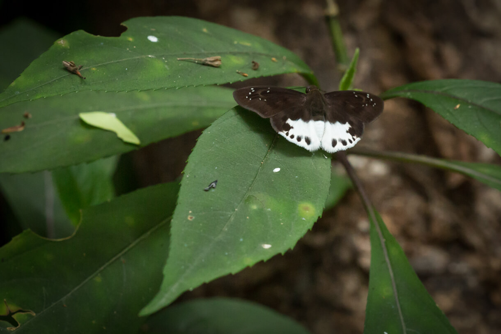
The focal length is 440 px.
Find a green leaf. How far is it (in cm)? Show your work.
Pixel: (240, 202)
Edges: (145, 314), (290, 143)
Span in the image = √((290 - 145)² + (314 - 143)²) = 224 px
Real span ≈ 5.6 cm
Distance = focal length · real span / span in the image = 440 · 5.6 / 224 = 11.0 cm
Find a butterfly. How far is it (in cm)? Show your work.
Pixel: (312, 114)
Edges: (236, 100), (373, 120)
Span in the image = √((373 - 236)² + (120 - 100)²) = 138 px
Real span ≈ 4.0 cm
Distance = focal length · real span / span in the image = 440 · 4.0 / 138 = 12.8 cm
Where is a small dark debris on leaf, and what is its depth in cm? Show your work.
Pixel: (206, 61)
Edges: (177, 59), (220, 61)
Span in the image = √((220 - 177)² + (61 - 59)²) = 43 px
Real span ≈ 1.3 cm
Distance = focal length · real span / span in the image = 440 · 1.3 / 43 = 13.3 cm
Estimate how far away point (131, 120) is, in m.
0.174
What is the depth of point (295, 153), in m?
0.125
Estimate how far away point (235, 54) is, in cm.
14.5
